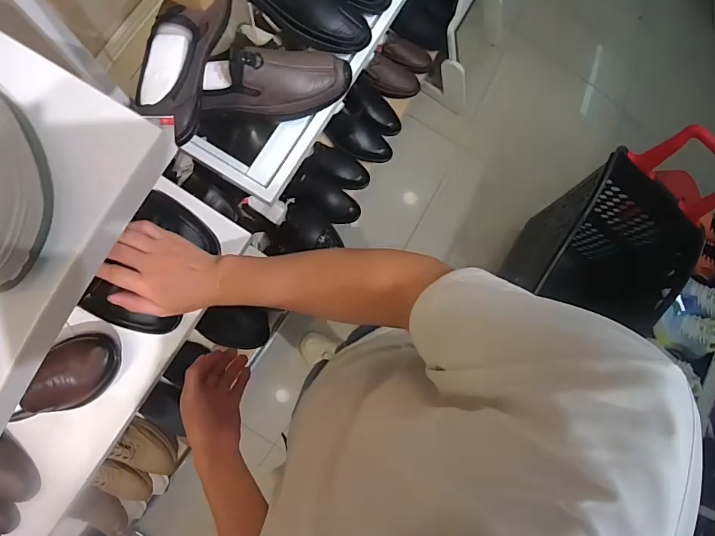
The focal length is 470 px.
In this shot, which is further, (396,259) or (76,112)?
(396,259)

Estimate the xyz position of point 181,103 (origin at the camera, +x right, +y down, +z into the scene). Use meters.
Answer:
(-0.194, -0.185, 0.471)

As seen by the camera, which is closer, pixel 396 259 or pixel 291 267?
pixel 396 259

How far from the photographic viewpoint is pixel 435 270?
41.9cm

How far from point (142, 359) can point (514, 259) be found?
114.7 centimetres

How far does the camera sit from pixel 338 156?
1.135 m

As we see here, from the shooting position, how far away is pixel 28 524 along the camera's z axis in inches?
21.15

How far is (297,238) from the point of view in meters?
1.100

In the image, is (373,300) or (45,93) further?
(373,300)

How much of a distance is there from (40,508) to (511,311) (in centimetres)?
73.2

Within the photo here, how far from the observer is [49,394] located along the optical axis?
50.0 centimetres

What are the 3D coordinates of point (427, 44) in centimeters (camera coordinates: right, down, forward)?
(22.3, -61.8, 120.2)

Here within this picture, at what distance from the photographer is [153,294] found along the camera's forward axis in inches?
17.54

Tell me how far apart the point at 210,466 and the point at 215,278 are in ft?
0.699

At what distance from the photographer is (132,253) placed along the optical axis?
0.433m

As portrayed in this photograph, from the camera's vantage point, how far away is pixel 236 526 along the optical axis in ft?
1.484

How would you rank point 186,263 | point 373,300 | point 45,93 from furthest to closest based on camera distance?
point 186,263, point 373,300, point 45,93

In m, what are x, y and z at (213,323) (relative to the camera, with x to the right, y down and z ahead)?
(-0.295, 0.121, 0.933)

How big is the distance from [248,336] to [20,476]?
0.586m

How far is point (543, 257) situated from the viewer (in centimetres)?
116.2

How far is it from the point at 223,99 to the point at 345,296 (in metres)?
0.322

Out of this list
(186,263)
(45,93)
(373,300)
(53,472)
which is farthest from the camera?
(53,472)

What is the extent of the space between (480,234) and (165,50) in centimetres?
123.8
